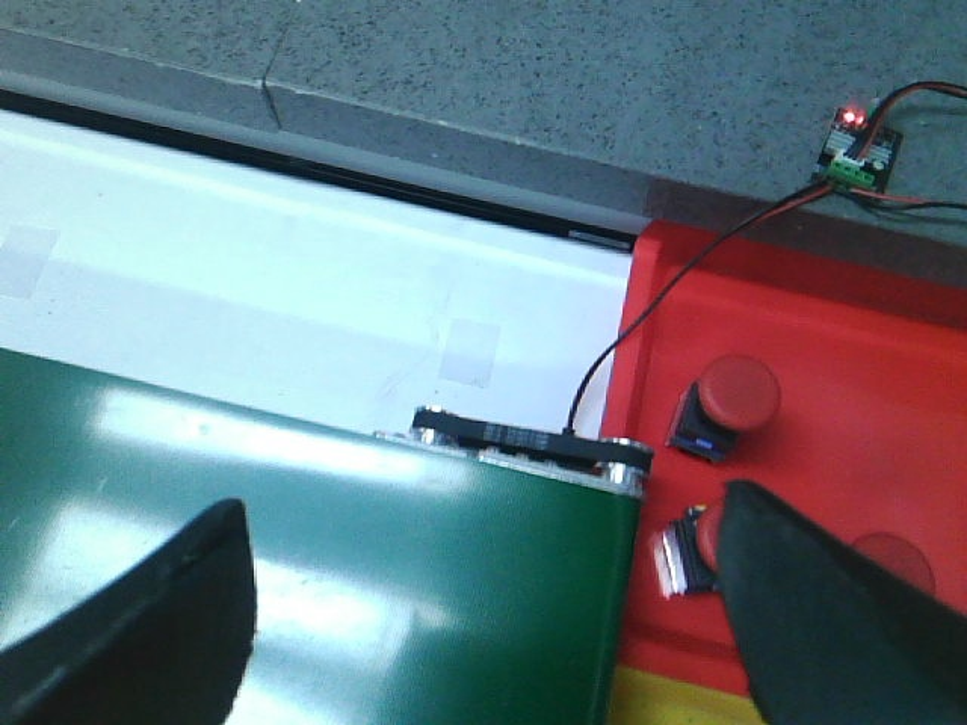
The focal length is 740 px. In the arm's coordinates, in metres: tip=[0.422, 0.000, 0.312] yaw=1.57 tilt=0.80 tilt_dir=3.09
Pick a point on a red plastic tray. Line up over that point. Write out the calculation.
Red plastic tray: pixel (861, 449)
Where the gripper would land: (476, 645)
Gap right in the picture ≈ 0.219 m
Gap up in the picture ≈ 0.103 m
Picture right, in the arm's axes = (cos(yaw), sin(yaw)) = (cos(1.57), sin(1.57)) = (0.001, 1.000)
Picture up, in the arm's axes = (-sin(yaw), cos(yaw)) = (-1.000, 0.001)
Move = gap right · picture right + gap up · picture up = 0.219 · (0.001, 1.000) + 0.103 · (-1.000, 0.001) = (-0.103, 0.219) m
Target = tip + move = (0.422, 0.000) + (-0.103, 0.219) = (0.319, 0.219) m
Distance to move = √((-0.103)² + 0.219²) = 0.242 m
Lined up before the move (within 0.02 m)? 0.242 ≥ 0.02, so no
